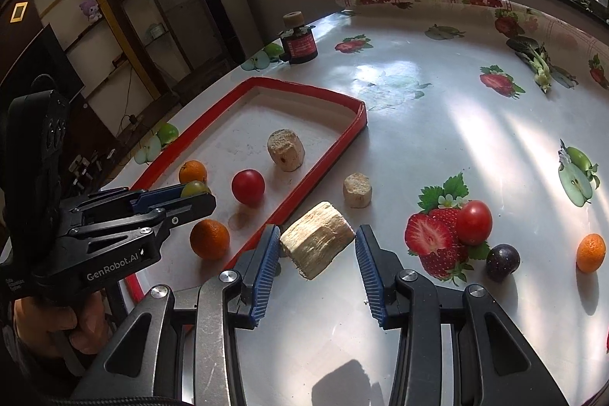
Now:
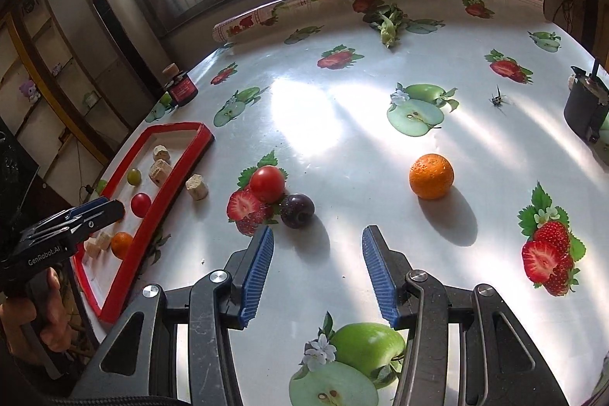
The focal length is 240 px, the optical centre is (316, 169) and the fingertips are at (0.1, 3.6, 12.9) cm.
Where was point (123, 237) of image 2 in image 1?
[216, 231]
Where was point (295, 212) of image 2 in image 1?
[510, 267]
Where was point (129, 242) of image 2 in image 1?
[228, 239]
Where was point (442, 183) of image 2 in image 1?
[599, 263]
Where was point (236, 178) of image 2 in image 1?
[415, 194]
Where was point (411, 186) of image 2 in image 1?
[578, 258]
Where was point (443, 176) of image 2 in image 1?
[602, 258]
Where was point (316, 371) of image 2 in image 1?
out of view
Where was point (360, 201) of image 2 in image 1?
[544, 261]
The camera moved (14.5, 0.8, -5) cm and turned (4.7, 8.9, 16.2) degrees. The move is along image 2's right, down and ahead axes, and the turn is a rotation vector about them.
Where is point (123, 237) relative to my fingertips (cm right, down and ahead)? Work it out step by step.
In image 1: (216, 231)
Lens distortion: too large to triangulate
Depth by eye ≈ 21.1 cm
Right of the camera ≈ -23.4 cm
Down from the camera ≈ 8.3 cm
Offset = (right, down, depth) - fingertips = (-23.4, 8.3, 21.1) - (0.1, 3.6, 12.9) = (-23.5, 4.7, 8.2) cm
Would the fingertips close on that exact spot? no
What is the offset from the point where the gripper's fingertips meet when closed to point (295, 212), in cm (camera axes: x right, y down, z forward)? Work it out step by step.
In image 1: (510, 267)
Lens distortion: too large to triangulate
Depth by eye ≈ 17.8 cm
Right of the camera = (x - centre x) × depth / focal length = (295 - 316) × 17.8 / 240 = -1.6 cm
Down from the camera = (y - centre y) × depth / focal length = (212 - 169) × 17.8 / 240 = 3.2 cm
Offset = (right, down, depth) - fingertips = (-1.6, 3.2, 17.8) - (0.1, 3.6, 12.9) = (-1.7, -0.4, 4.9) cm
Would the fingertips close on that exact spot? no
